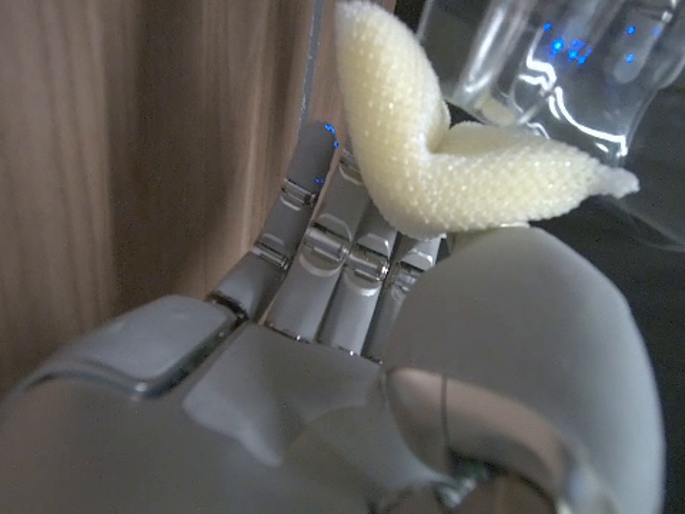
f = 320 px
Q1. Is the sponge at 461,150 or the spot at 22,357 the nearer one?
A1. the sponge at 461,150

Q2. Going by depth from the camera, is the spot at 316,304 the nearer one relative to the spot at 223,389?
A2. no

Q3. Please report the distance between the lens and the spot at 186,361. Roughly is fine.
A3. 6 cm

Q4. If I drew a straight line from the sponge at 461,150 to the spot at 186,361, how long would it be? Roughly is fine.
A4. 7 cm

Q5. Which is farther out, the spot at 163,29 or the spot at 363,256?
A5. the spot at 163,29

